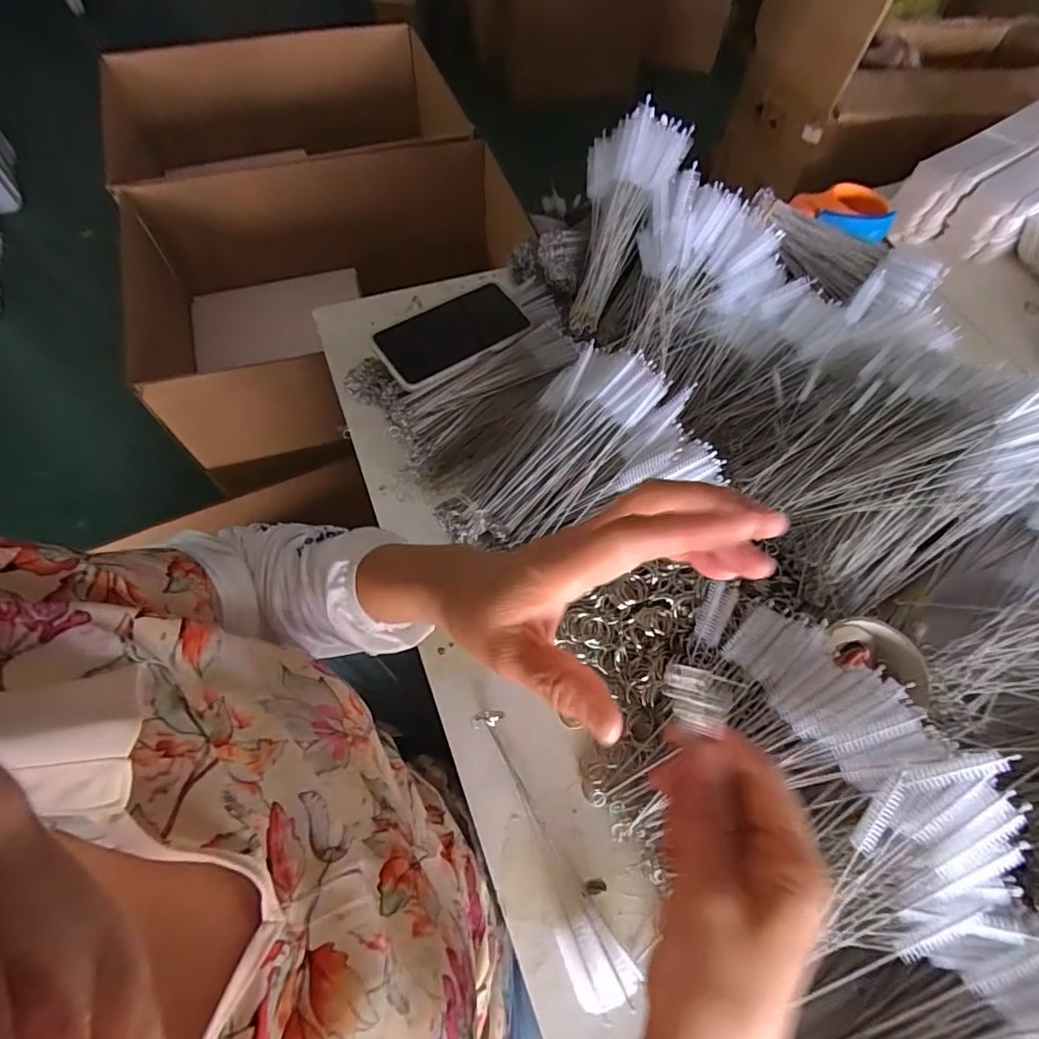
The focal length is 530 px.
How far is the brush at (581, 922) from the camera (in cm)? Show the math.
Edges: (495, 710), (614, 1011)
Real size parallel to the image plane ≈ 23.3 cm
Size in pixels = √((614 − 495)² + (1011 − 710)²) = 324 px
Depth = focal length × real size / size in pixels = 530 × 23.3 / 324 = 38.1 cm
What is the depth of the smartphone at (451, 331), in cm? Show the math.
Edges: (386, 367), (515, 303)
Real size parallel to the image plane ≈ 15.3 cm
Size in pixels = √((515 − 386)² + (367 − 303)²) = 144 px
Depth = focal length × real size / size in pixels = 530 × 15.3 / 144 = 56.3 cm
